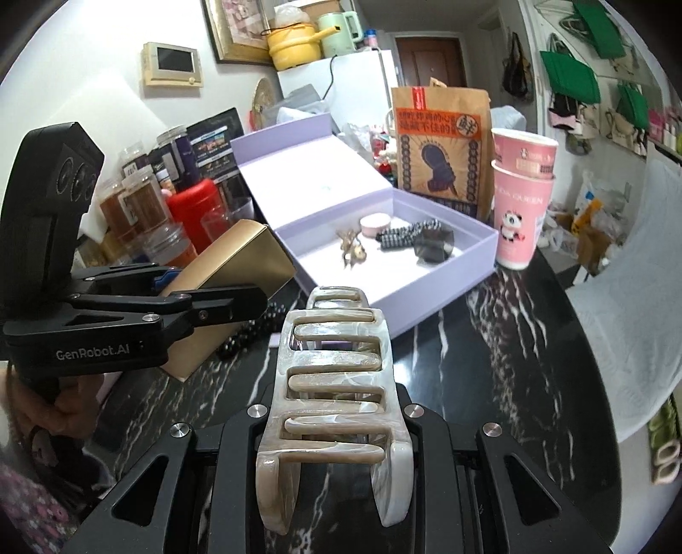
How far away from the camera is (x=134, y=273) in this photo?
0.135 meters

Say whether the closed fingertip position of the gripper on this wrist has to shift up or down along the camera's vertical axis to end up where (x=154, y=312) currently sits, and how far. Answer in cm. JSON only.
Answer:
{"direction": "up", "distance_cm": 2.7}

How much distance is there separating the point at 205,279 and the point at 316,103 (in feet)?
2.347

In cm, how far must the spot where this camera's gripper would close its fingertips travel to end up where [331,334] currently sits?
2.4

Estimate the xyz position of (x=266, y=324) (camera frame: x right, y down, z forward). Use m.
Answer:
(-0.082, 0.040, 0.299)

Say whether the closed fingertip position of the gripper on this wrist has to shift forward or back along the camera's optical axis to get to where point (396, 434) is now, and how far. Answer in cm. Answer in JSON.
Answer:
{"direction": "back", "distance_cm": 6.0}

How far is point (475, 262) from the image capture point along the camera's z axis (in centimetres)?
27.2

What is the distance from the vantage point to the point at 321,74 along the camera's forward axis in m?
0.841

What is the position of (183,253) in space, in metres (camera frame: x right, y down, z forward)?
(-0.250, -0.062, 0.374)

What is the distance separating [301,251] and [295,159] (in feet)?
0.680

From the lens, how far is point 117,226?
1.064 ft

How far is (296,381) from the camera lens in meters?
0.091

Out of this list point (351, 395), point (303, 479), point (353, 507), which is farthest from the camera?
point (303, 479)

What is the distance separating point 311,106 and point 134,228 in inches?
22.46

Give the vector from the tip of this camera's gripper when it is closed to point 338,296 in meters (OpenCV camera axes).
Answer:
(0.000, -0.034, 0.003)

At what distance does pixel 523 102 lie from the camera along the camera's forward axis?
4.364 feet

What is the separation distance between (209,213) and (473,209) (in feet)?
1.410

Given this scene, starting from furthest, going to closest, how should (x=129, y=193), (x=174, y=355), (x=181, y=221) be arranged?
1. (x=181, y=221)
2. (x=129, y=193)
3. (x=174, y=355)

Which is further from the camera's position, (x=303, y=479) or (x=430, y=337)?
(x=430, y=337)

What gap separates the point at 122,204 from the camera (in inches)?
12.25

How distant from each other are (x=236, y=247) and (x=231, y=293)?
2.5 cm

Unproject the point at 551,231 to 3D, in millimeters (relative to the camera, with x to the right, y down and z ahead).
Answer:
(1598, -445, 1424)

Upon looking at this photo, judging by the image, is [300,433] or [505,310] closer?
[300,433]

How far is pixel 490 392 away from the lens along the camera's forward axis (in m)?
0.192

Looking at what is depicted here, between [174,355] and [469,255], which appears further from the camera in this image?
[469,255]

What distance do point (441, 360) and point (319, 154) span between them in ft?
1.455

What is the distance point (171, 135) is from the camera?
1.065 ft
